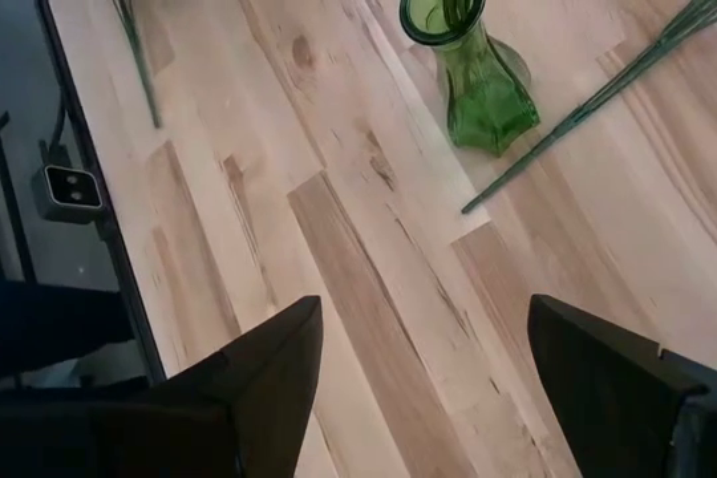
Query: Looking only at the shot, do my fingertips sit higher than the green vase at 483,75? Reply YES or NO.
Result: NO.
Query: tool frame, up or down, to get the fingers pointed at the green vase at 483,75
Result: Up.
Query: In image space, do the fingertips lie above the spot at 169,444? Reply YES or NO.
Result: YES.
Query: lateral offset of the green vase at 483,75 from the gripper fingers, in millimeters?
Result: 40 mm to the right.
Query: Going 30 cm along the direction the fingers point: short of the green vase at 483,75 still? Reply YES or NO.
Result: NO.
